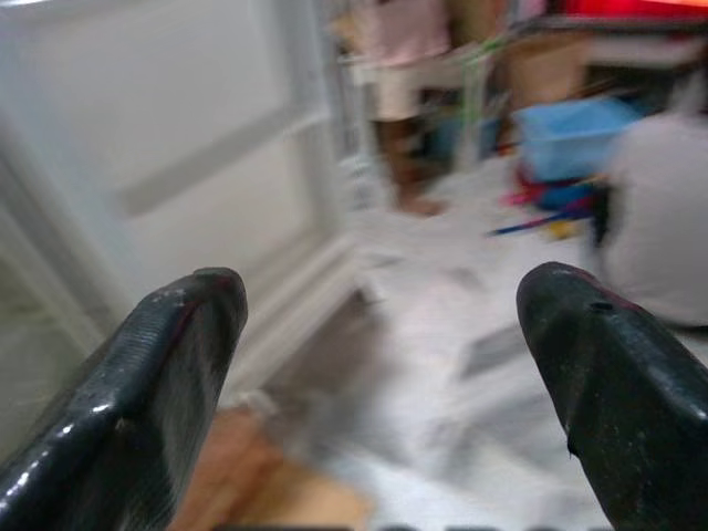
Looking at this photo, is the surface at (207, 271) or the surface at (7, 198) farther from where the picture was taken?
the surface at (7, 198)

What depth does the camera see the surface at (472, 481) at?
0.816 m

How far back from the lens is the surface at (155, 301)?
0.074 m

